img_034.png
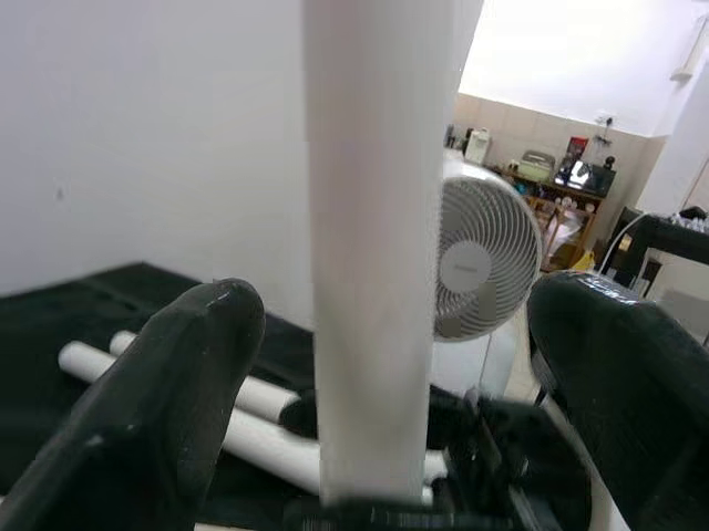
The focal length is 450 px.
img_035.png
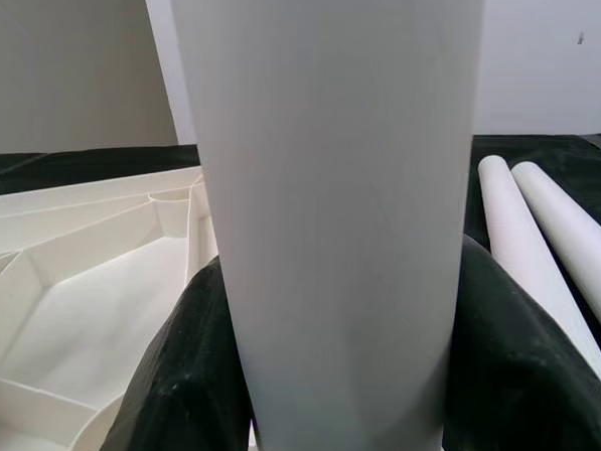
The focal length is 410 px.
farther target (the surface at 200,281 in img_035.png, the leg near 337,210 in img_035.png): surface at 200,281 in img_035.png
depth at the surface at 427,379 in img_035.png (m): 0.061
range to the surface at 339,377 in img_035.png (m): 0.057
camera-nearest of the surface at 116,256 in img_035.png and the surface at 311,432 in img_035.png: surface at 311,432 in img_035.png
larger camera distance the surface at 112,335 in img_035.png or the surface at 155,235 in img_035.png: surface at 155,235 in img_035.png
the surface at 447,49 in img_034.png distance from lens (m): 0.097
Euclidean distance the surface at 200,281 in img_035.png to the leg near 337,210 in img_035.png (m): 0.033
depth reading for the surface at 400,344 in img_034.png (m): 0.100
